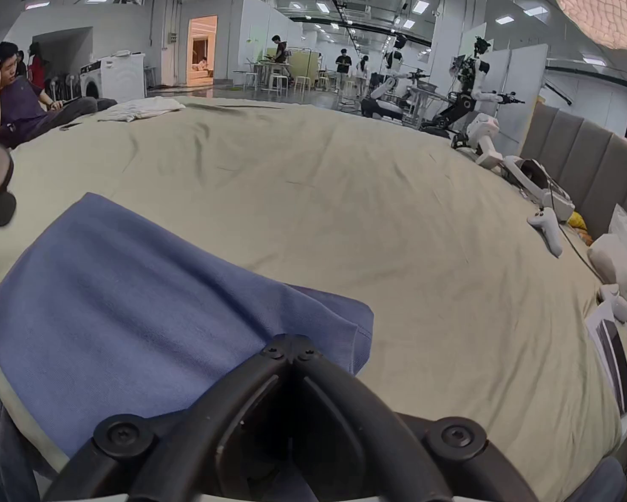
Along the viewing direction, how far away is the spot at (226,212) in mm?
Around 233mm.
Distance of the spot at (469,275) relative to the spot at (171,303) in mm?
approx 269mm
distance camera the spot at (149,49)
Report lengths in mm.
Close to 3996mm.
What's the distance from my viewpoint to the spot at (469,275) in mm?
About 224mm.
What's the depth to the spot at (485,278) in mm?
226mm, roughly.
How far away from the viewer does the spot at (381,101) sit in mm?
Around 3212mm.
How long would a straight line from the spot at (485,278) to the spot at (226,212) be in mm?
~289mm
